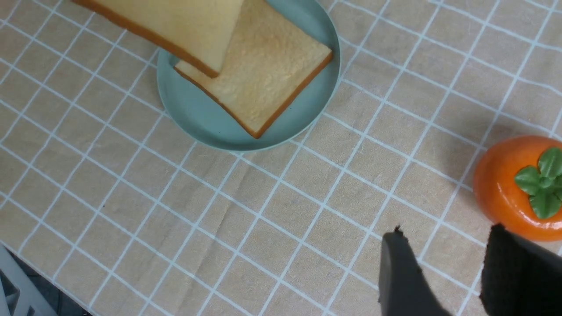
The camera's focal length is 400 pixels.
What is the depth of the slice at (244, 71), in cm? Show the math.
True span ≈ 10.9 cm
Edge pixels: (217, 102), (290, 22)
Apparent span = √((290 - 217)² + (102 - 22)²) = 108 px
Depth = focal length × true span / apparent span = 400 × 10.9 / 108 = 40.4 cm
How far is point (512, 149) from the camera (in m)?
0.31
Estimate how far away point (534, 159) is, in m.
0.31
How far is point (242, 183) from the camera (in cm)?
39.5
